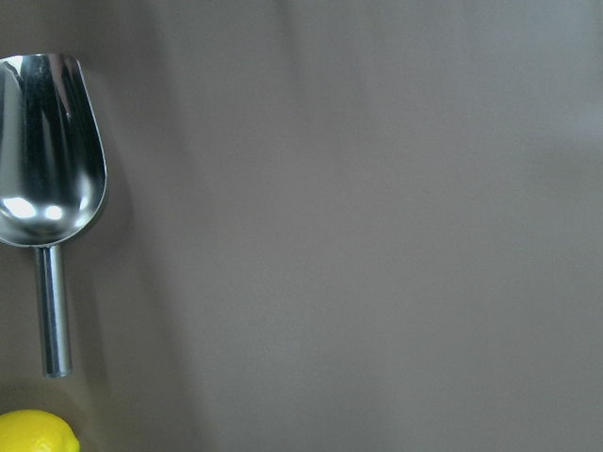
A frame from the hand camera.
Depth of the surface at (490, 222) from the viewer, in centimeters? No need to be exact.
Close to 39 centimeters.
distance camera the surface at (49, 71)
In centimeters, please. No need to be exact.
It's about 33 centimeters away.
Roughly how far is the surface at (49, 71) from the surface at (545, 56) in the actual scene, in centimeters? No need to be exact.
Around 40 centimeters, point to point.
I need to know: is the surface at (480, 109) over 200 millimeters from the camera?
Yes.
